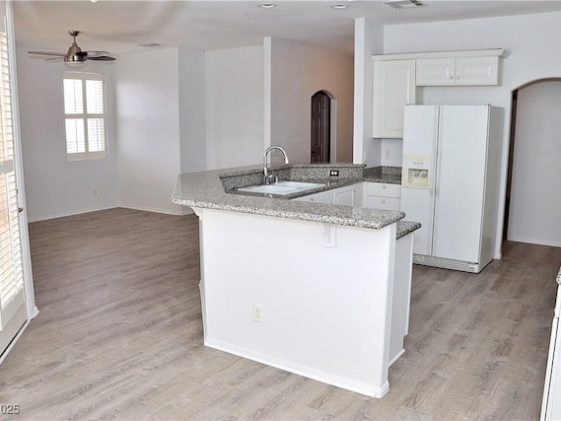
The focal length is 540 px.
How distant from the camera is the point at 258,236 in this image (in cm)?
322

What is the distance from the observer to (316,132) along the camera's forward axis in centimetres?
899

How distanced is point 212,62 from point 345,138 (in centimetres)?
253

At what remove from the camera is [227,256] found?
3.38 meters

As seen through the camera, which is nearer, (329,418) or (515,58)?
(329,418)

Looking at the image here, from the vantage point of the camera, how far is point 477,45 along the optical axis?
18.3ft

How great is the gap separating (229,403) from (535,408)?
161 centimetres

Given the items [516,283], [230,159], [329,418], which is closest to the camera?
[329,418]

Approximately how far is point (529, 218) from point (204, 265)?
4.53 metres

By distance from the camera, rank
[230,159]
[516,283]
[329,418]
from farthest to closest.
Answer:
[230,159], [516,283], [329,418]

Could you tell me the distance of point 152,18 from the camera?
5.56 m

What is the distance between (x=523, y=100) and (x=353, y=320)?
4.49 meters

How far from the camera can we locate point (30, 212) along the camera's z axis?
7.90 metres

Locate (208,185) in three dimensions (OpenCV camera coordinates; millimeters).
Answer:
(-528, -181, 3985)

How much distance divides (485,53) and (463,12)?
453 mm

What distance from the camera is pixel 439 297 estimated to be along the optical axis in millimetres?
4601

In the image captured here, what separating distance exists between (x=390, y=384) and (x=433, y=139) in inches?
114

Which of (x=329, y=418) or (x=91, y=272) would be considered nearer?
(x=329, y=418)

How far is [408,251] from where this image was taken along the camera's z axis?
3.24m

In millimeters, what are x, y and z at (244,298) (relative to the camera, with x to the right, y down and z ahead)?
(-226, 543, 3367)

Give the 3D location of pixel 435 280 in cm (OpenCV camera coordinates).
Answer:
(144, 65, 507)

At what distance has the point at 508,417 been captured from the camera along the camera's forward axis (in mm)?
2761

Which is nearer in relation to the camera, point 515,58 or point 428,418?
point 428,418
